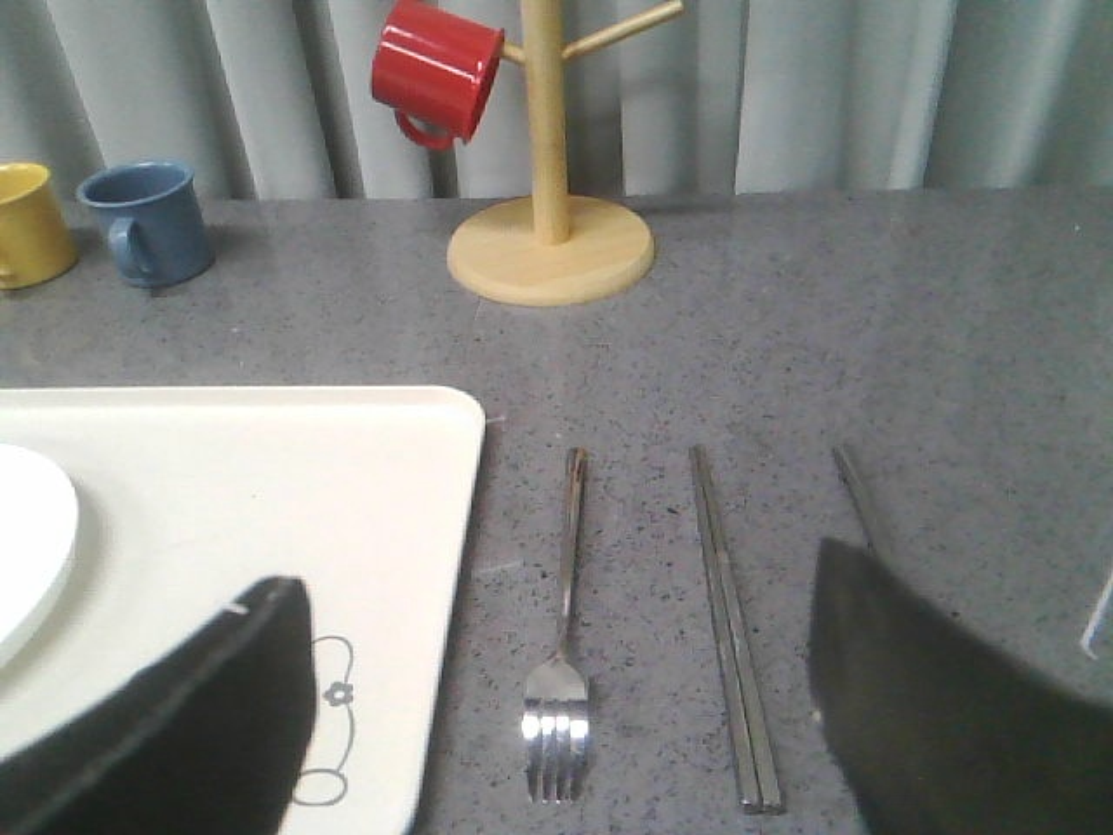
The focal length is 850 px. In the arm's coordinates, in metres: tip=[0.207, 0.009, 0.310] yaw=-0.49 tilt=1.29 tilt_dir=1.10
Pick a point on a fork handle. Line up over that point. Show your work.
Fork handle: at (578, 456)
Going straight down, the gripper lands: below the image
Gap right in the image ≈ -0.006 m
Gap up in the image ≈ 0.262 m
Image right, in the arm's axes = (cos(yaw), sin(yaw)) = (cos(-0.49), sin(-0.49)) = (0.882, -0.471)
Image up, in the arm's axes = (-sin(yaw), cos(yaw)) = (0.471, 0.882)
Move = gap right × image right + gap up × image up = -0.006 × (0.882, -0.471) + 0.262 × (0.471, 0.882) = (0.118, 0.234) m
Goal = tip + move = (0.207, 0.009) + (0.118, 0.234) = (0.325, 0.243) m
Length of the move = √(0.118² + 0.234²) = 0.262 m
Lined up before moving (within 0.02 m)? 0.262 ≥ 0.02, so no
